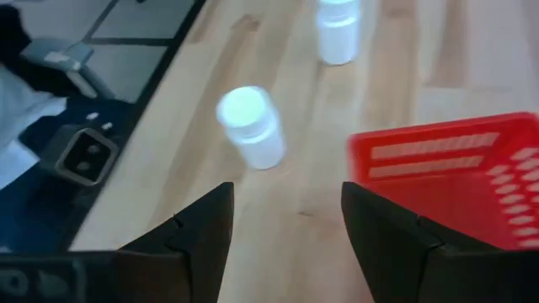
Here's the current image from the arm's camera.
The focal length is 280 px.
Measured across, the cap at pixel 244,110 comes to forty millimetres.
